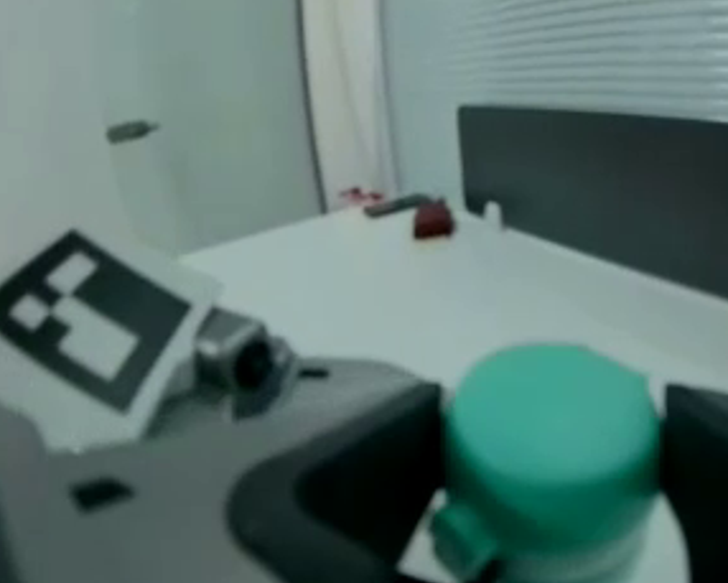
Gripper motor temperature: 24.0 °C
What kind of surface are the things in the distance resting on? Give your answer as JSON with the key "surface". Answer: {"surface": "white tabletop"}
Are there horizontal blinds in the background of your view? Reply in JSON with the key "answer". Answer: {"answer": "yes"}
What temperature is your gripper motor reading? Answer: My gripper motor is reading 24.0 °C.
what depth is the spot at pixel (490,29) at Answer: 23.7 inches
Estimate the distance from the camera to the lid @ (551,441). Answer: 3.0 inches
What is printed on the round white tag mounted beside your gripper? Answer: The tag isn't round but square, and it has a black and white blocky marker pattern on it.
